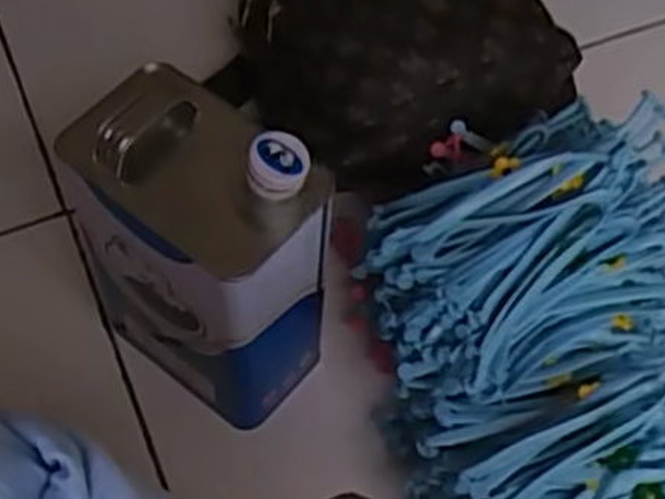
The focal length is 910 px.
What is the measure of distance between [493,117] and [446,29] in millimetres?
85

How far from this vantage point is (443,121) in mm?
779

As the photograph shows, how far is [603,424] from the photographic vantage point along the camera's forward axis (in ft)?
2.12

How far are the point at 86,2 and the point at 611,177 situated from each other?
0.59 metres

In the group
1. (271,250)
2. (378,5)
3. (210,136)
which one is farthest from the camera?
(378,5)

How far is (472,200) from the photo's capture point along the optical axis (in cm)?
68.2

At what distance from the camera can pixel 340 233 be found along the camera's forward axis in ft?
2.72

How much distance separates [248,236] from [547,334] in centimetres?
25.2

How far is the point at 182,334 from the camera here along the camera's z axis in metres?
0.65

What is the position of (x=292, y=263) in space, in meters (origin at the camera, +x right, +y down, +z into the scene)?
(-0.026, 0.009, 0.584)

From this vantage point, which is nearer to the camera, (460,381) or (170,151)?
(170,151)

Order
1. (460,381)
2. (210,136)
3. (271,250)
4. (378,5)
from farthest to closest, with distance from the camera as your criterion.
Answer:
(378,5) → (460,381) → (210,136) → (271,250)

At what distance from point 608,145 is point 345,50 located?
0.23 m

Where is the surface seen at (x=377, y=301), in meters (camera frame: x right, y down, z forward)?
(0.034, 0.041, 0.718)

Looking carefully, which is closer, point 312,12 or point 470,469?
point 470,469

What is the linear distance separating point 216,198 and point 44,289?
0.952 feet

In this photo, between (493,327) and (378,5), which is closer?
(493,327)

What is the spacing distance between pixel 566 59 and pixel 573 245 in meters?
0.20

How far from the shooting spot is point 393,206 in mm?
729

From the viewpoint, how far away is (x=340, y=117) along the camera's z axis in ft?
2.53

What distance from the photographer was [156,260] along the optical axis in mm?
594

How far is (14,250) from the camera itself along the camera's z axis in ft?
2.69

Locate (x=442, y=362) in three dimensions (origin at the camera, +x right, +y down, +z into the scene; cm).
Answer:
(8.1, 8.4, 68.0)
